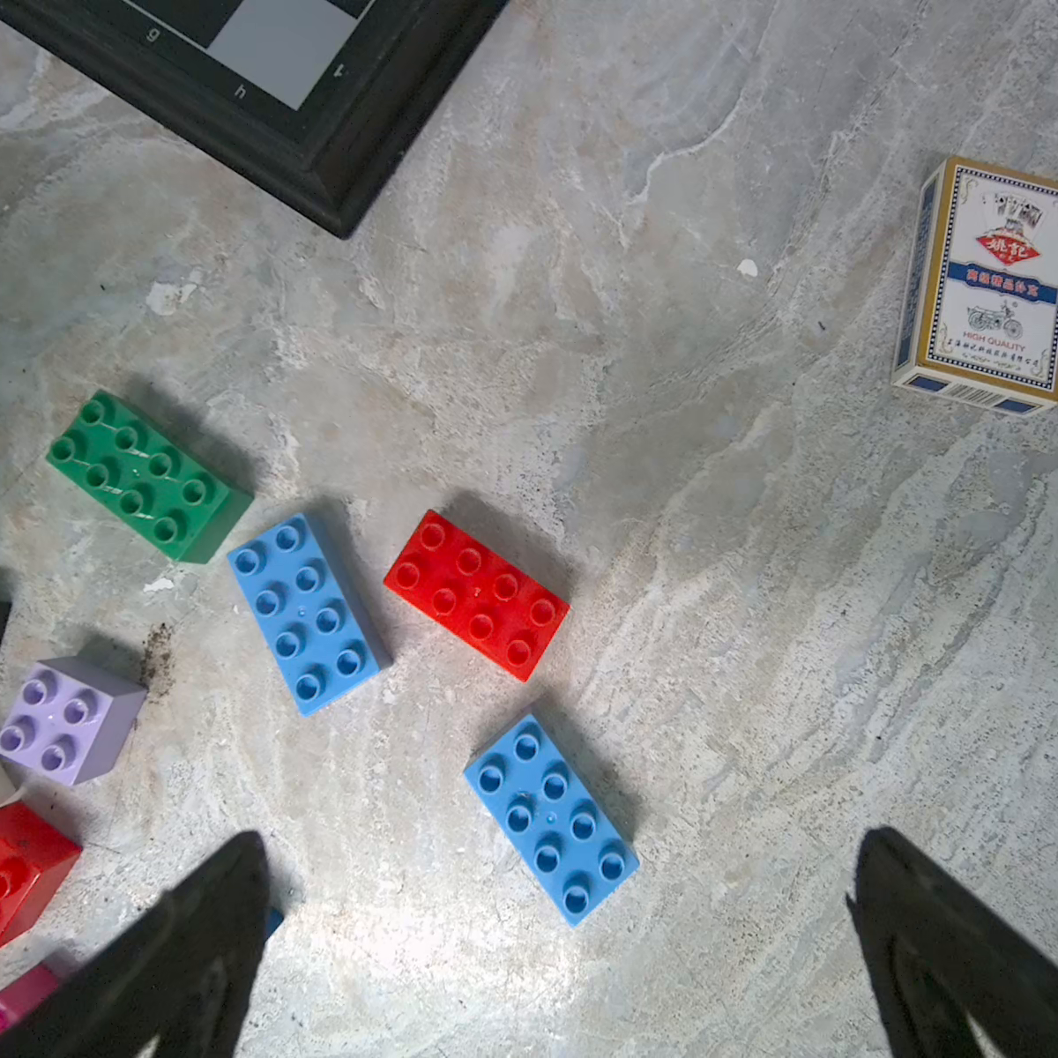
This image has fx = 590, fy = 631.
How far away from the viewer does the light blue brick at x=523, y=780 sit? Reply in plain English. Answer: From the lens, the light blue brick at x=523, y=780 is about 20.9 cm away.
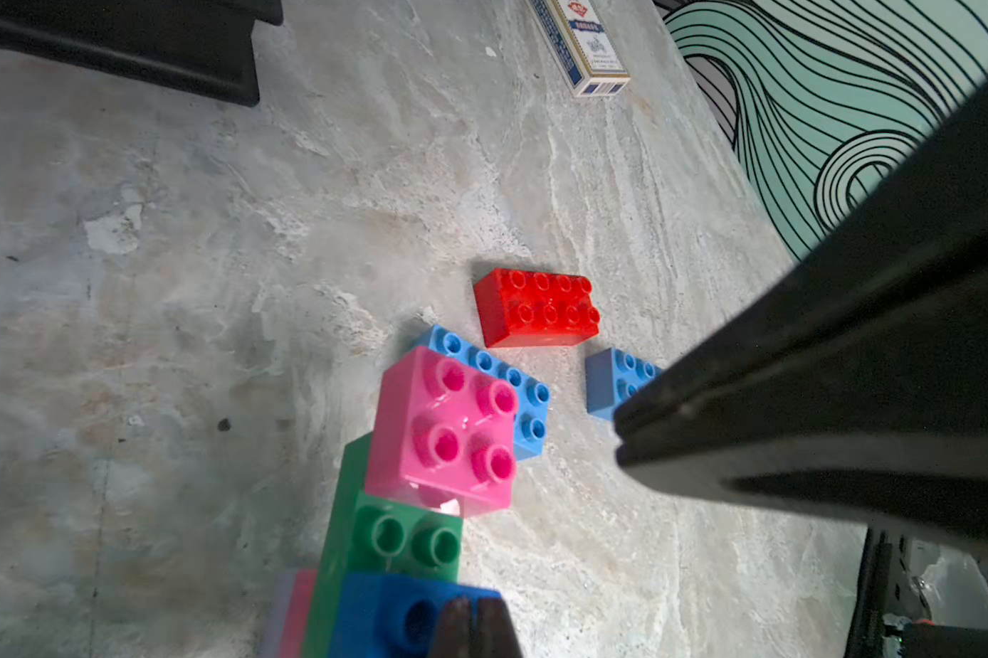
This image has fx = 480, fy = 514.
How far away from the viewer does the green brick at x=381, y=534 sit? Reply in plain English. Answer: From the lens, the green brick at x=381, y=534 is about 10.5 cm away.
